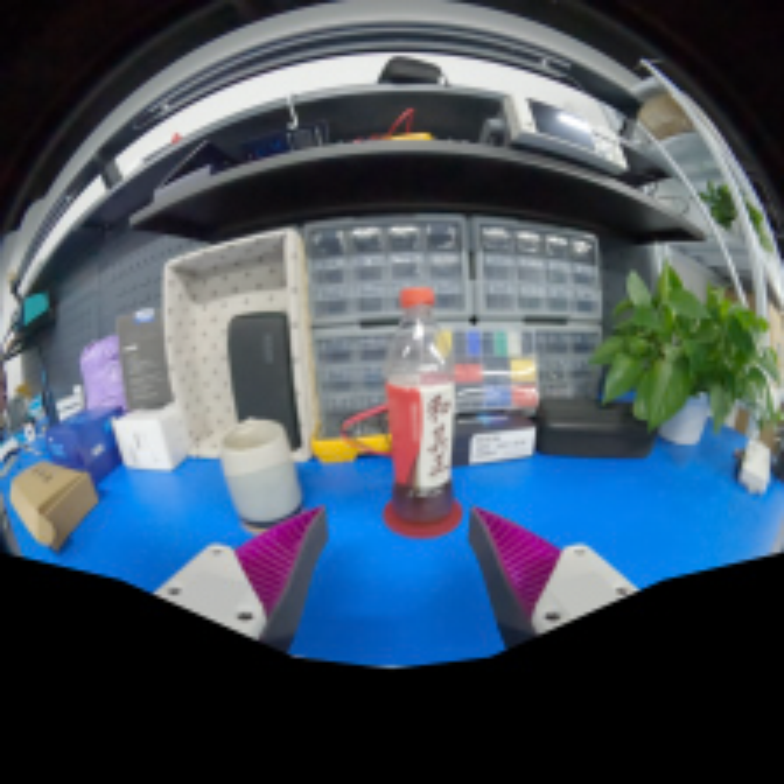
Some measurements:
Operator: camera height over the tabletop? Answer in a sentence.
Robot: It's 8.4 inches up.
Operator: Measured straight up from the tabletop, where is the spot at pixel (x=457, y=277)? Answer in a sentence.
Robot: It's 10.8 inches up.
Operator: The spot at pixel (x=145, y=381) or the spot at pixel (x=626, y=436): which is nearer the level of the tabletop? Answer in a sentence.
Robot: It's the spot at pixel (x=626, y=436).
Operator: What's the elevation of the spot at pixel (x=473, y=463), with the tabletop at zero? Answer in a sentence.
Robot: It's 0.0 inches up.
